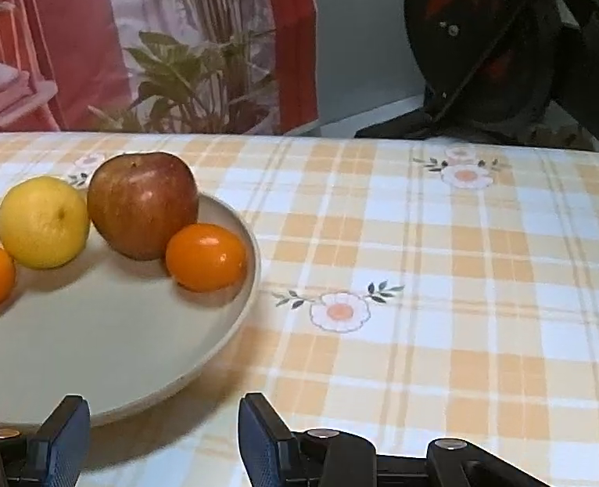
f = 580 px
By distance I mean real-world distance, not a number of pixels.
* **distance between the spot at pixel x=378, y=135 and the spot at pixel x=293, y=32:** 46 cm
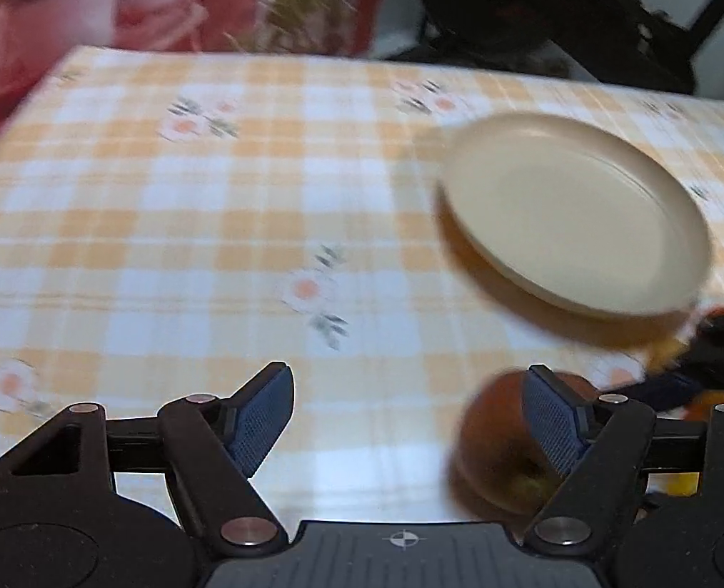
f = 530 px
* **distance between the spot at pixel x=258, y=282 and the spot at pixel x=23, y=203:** 18 cm
